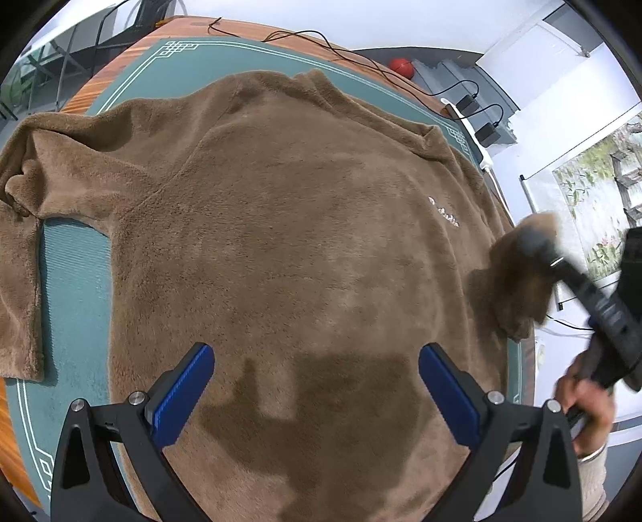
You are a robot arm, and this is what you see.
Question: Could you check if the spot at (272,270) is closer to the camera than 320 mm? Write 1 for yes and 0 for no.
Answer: 1

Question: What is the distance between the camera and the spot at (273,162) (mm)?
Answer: 218 mm

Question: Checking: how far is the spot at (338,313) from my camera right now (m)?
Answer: 0.198 m

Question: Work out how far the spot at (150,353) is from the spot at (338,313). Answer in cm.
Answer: 14.7 cm

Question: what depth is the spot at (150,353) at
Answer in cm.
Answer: 13.4 cm

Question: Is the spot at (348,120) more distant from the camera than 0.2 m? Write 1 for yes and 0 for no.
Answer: 1

